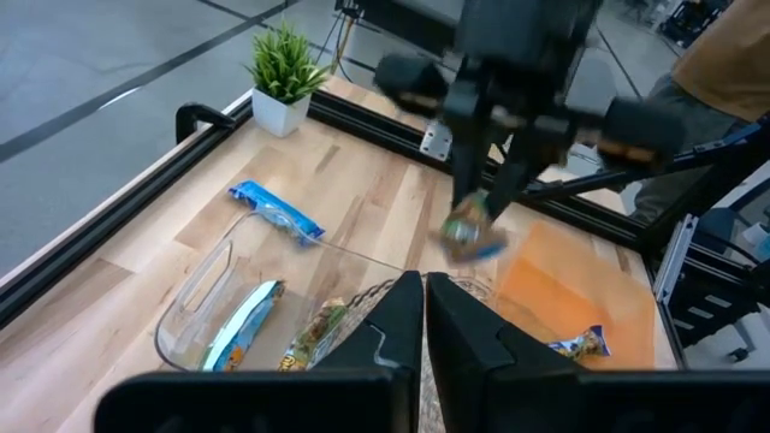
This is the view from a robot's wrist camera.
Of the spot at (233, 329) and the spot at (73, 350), the spot at (73, 350) is lower.
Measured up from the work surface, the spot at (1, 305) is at 1.7 cm.
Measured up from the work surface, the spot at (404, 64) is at 28.0 cm.
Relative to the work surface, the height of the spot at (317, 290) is 0.0 cm.
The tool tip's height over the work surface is 29.8 cm.
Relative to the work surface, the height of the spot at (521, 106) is 29.3 cm.
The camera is 38.3 cm above the work surface.
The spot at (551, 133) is 29.2 cm above the work surface.
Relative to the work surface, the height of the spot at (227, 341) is 3.1 cm.
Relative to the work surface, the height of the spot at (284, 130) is 1.7 cm.
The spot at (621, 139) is 30.8 cm above the work surface.
